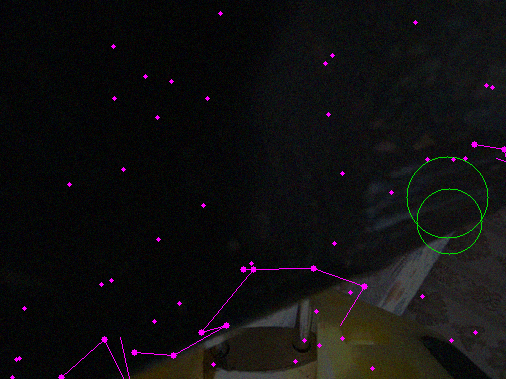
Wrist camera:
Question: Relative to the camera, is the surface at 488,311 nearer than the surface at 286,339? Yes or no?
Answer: No

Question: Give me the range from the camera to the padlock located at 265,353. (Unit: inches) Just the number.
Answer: 3.1

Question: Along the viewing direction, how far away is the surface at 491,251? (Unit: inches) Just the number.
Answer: 21.3

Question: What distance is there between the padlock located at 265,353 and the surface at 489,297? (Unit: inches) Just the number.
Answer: 24.2

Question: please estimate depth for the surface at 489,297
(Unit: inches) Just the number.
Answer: 20.6

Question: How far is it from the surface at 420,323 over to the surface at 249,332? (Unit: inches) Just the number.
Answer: 24.0

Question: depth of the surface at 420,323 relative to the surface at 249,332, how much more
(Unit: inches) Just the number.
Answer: 19.0

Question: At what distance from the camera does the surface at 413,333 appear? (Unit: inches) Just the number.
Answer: 2.5

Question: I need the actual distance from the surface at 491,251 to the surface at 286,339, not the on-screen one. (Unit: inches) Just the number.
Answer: 24.5

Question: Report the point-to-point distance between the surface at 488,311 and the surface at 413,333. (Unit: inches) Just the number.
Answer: 23.9

